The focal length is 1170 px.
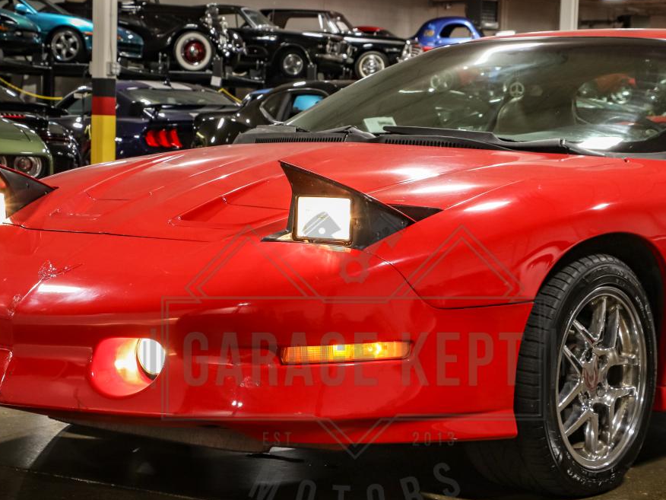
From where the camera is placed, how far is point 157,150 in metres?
12.6

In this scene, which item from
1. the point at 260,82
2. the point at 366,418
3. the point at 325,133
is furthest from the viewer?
the point at 260,82

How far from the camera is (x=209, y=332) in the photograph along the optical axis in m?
2.54

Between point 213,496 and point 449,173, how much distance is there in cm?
99

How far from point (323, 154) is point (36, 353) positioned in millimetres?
976

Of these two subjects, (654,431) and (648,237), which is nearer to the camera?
(648,237)

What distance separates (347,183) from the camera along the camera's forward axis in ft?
9.24

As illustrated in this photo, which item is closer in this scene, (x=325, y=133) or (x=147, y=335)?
(x=147, y=335)

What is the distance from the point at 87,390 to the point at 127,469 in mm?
659

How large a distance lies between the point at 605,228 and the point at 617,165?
11.7 inches

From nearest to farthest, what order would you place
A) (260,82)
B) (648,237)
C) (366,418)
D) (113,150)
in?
(366,418) → (648,237) → (113,150) → (260,82)

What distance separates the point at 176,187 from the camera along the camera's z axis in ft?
9.99

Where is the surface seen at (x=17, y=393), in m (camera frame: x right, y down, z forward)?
(-0.71, 0.32, 2.66)

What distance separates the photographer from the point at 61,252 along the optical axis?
111 inches

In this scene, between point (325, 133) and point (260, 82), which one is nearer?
point (325, 133)

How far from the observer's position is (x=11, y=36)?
16.8 m

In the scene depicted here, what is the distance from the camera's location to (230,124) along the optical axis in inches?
210

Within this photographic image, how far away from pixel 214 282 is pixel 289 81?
17862 mm

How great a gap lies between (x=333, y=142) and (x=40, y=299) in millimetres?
1122

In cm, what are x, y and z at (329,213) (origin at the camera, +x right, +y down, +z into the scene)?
(-1, -8, 260)

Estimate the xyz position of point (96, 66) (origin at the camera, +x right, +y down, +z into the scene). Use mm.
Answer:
(-1987, -1537, 9920)

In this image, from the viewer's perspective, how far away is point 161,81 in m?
16.8

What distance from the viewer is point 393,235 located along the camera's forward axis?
8.50ft
